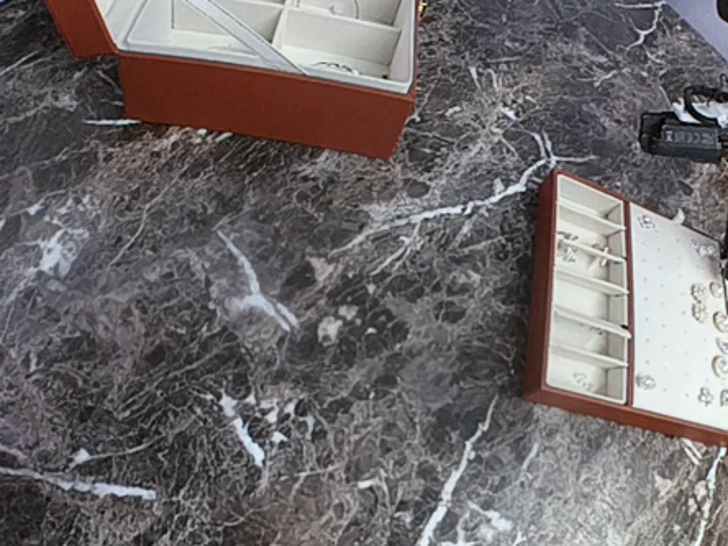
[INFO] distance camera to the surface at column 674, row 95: 48.1 centimetres
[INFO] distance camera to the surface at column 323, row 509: 25.4 centimetres
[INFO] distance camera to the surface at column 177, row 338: 27.7 centimetres
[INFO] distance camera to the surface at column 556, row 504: 27.7 centimetres
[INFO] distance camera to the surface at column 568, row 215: 34.2 centimetres
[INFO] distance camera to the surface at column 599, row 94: 44.6 centimetres
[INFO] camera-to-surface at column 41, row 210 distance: 29.1 centimetres
